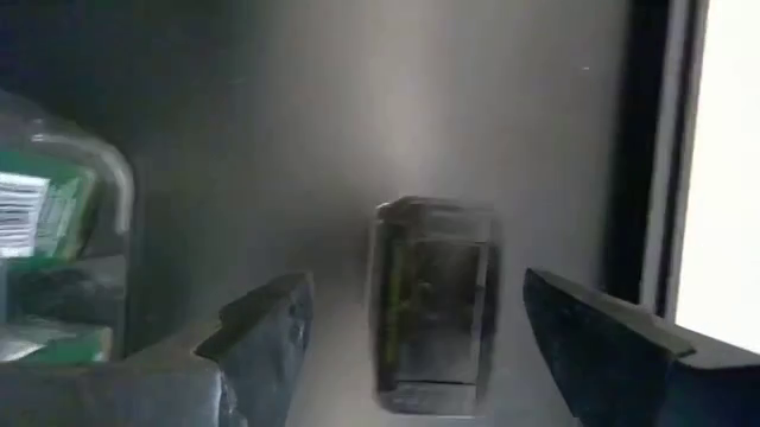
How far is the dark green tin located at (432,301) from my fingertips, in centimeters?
0.8 cm.
